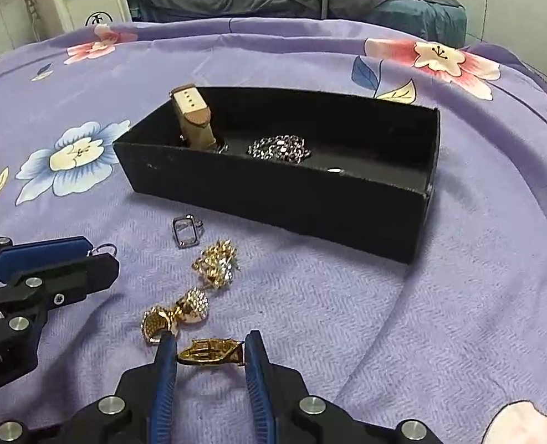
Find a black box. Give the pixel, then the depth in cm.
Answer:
(281, 194), 17.4 cm

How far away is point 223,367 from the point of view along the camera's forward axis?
0.427 ft

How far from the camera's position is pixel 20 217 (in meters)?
0.22

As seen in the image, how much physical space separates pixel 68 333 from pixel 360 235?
15.7 cm

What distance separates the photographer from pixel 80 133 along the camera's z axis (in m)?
0.32

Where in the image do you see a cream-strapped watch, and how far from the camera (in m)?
[193, 115], 0.198 m

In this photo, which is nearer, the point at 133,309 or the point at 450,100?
the point at 133,309

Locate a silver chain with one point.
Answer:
(279,147)

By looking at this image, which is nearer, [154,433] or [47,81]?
[154,433]

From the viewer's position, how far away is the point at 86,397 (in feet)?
0.39

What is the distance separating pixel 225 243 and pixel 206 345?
0.191 ft

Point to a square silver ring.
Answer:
[185, 231]

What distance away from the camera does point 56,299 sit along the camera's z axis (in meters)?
0.11

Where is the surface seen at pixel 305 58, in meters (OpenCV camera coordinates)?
(0.046, -0.201, 0.388)

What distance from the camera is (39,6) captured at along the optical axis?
1058mm

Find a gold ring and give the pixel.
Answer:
[210, 352]

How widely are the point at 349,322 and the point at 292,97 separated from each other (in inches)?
6.33

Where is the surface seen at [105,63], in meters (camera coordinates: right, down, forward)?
(-0.274, -0.282, 0.491)

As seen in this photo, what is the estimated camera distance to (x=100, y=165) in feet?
0.89

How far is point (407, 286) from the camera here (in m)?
0.15

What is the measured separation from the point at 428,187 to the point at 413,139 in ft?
0.29

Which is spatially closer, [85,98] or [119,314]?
[119,314]
